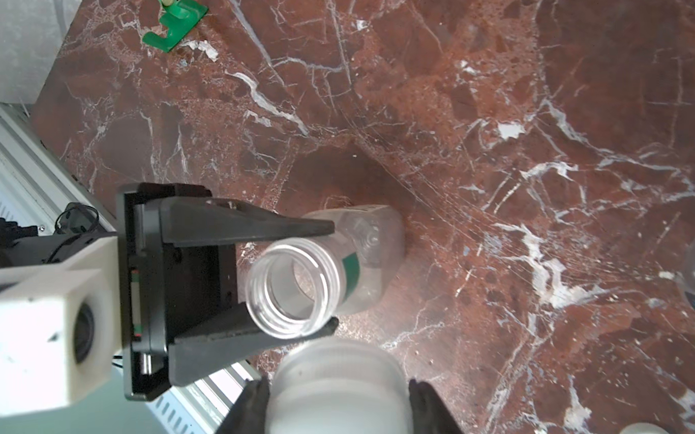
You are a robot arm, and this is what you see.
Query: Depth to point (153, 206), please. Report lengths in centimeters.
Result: 16.4 cm.
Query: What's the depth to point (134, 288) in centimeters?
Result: 16.7 cm.
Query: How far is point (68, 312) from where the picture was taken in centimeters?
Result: 9.6 cm.
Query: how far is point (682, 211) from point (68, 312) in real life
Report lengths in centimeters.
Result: 38.4 cm.
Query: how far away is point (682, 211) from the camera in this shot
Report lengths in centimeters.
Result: 27.5 cm.
